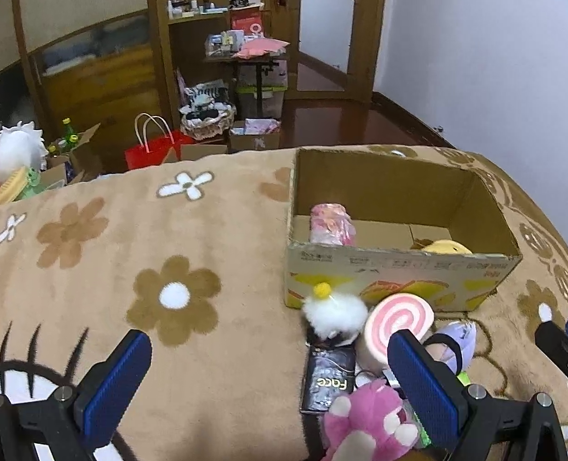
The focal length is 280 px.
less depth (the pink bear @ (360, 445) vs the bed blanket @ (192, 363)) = the pink bear
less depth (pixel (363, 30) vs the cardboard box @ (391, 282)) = the cardboard box @ (391, 282)
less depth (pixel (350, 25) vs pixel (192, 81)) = pixel (192, 81)
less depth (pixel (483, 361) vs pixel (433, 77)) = pixel (483, 361)
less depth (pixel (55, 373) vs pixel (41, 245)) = pixel (55, 373)
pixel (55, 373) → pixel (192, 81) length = 152.1 centimeters
